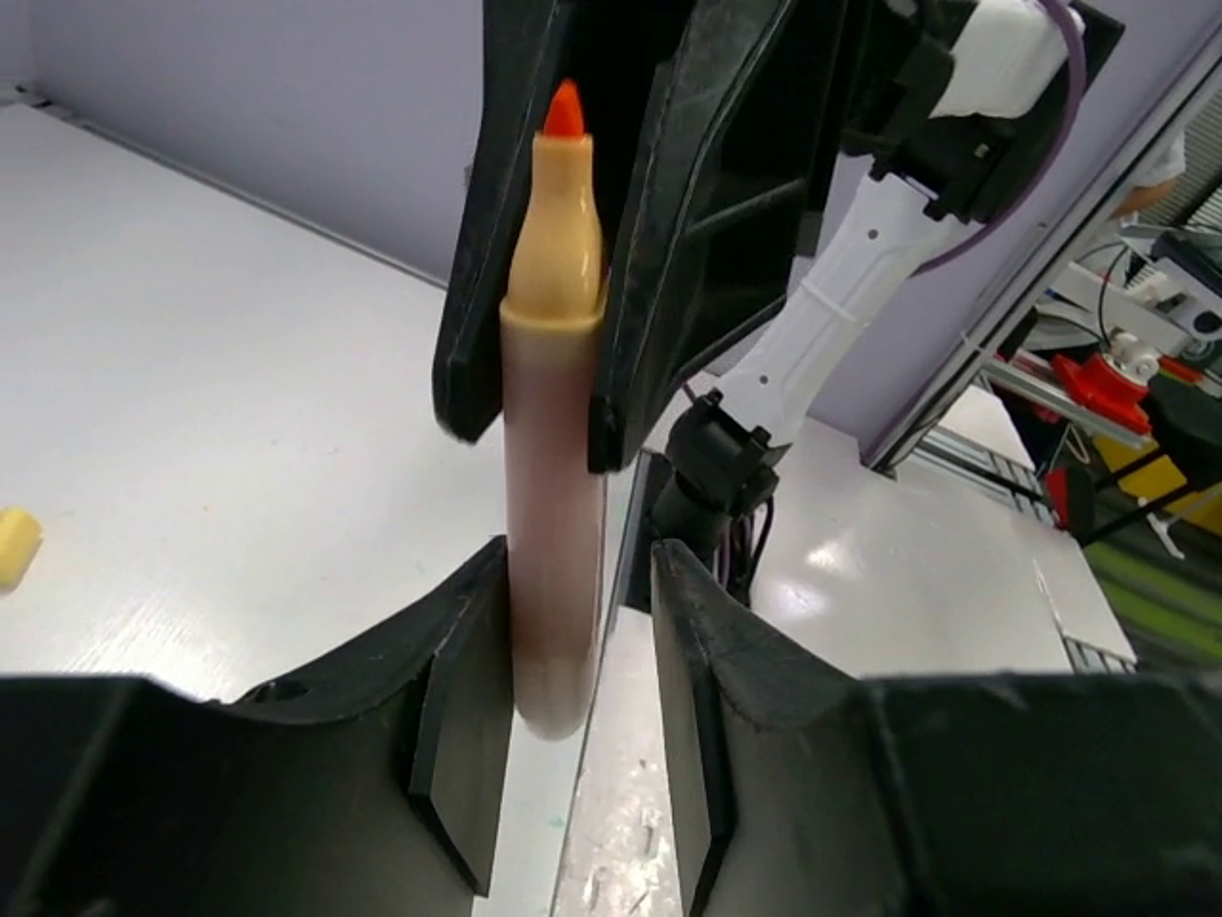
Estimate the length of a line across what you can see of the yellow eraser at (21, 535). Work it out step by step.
Real span: about 4.1 cm
Endpoints: (21, 509), (21, 581)
Apparent span = 581 - 509 = 72 px
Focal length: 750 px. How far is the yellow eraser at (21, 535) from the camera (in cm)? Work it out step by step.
Distance = focal length * real span / apparent span = 750 * 4.1 / 72 = 42.7 cm
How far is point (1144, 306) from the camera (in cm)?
76.3
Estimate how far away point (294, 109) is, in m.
0.784
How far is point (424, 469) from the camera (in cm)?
60.8
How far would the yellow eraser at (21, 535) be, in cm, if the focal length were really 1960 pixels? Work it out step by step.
Distance = focal length * real span / apparent span = 1960 * 4.1 / 72 = 111.6 cm
